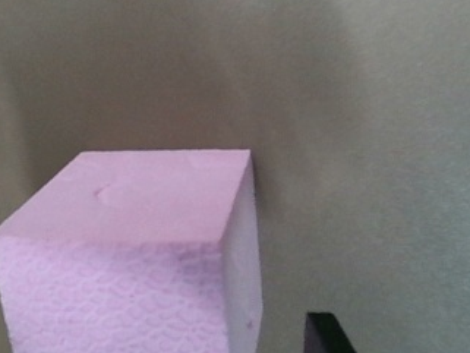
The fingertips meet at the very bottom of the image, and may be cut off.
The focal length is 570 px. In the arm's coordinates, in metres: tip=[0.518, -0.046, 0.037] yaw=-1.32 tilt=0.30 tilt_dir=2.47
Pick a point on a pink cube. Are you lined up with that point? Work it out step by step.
Pink cube: at (135, 302)
Where the gripper would land: (138, 341)
Gap right in the picture ≈ 0.007 m
Gap up in the picture ≈ 0.026 m
Picture right, in the arm's axes = (cos(yaw), sin(yaw)) = (cos(-1.32), sin(-1.32)) = (0.248, -0.969)
Picture up, in the arm's axes = (-sin(yaw), cos(yaw)) = (0.969, 0.248)
Move = gap right · picture right + gap up · picture up = 0.007 · (0.248, -0.969) + 0.026 · (0.969, 0.248) = (0.027, 0.000) m
Target = tip + move = (0.518, -0.046) + (0.027, 0.000) = (0.545, -0.046) m
Length of the move = √(0.027² + 0.000²) = 0.027 m
Lined up (within 0.02 m)? 0.027 ≥ 0.02, so no
